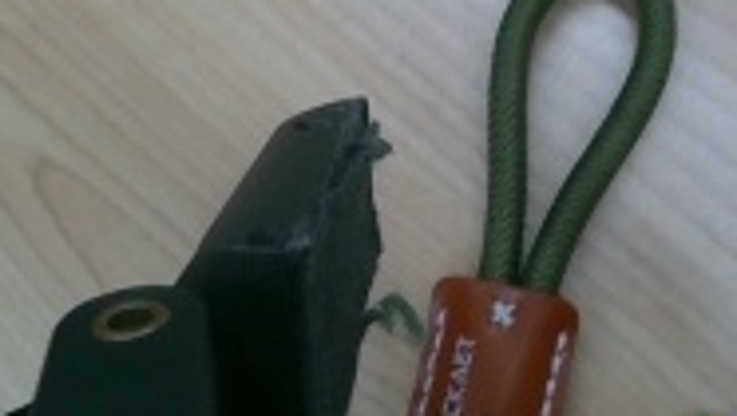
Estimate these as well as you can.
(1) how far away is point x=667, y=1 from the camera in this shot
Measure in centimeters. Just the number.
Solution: 14.5
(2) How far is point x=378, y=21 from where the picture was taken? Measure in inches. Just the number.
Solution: 6.5
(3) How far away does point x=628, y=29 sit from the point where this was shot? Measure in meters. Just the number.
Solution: 0.153
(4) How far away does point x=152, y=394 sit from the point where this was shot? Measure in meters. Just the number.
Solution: 0.066
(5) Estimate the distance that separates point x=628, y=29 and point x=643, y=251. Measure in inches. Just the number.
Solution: 1.6
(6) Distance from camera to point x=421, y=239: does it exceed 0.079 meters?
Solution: Yes
